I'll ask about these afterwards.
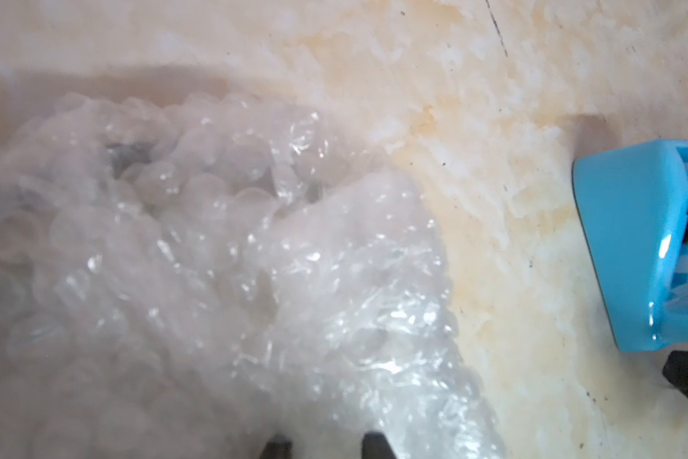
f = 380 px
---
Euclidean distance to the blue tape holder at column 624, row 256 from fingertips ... 7.5 in.
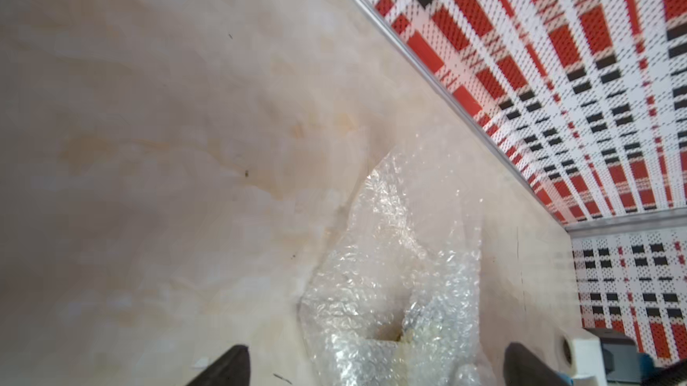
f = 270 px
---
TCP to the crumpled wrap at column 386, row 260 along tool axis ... 5.3 in.
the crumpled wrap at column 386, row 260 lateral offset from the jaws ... Right 0.5 in.
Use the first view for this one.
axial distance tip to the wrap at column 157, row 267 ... 0.3 in.
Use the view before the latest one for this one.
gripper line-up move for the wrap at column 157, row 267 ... Left 1.4 in, up 1.8 in.
